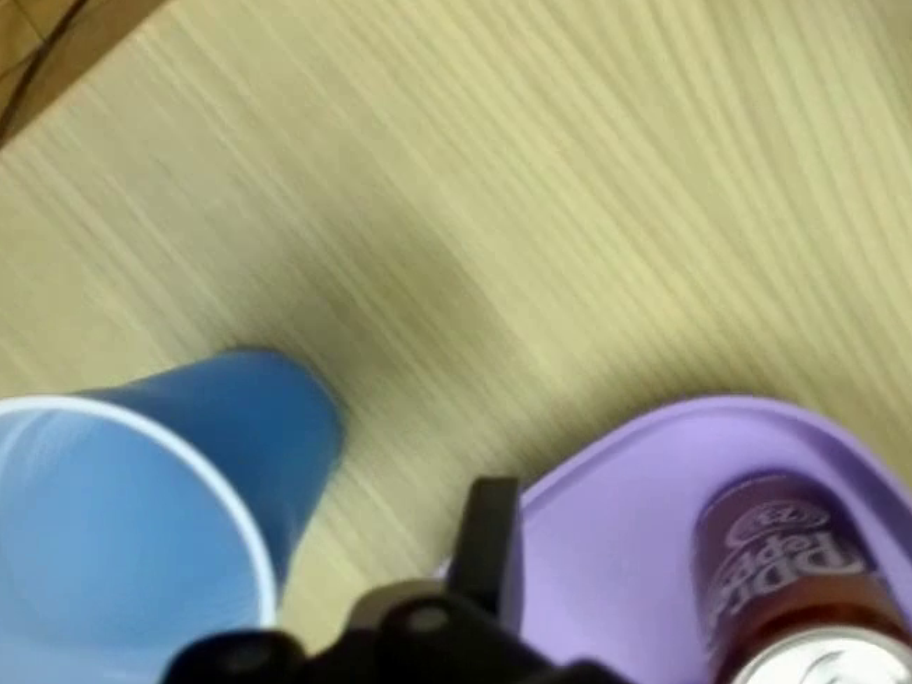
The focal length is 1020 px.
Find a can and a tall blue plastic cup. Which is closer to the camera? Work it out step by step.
Can: at (816, 655), depth ~ 24.5 cm
Tall blue plastic cup: at (88, 522), depth ~ 29.2 cm
Compare the depths: 24.5 < 29.2
Answer: can
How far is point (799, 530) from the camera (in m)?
0.289
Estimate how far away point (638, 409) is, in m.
0.340
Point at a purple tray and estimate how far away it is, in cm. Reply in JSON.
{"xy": [611, 511], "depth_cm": 34.8}
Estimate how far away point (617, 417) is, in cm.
34.1
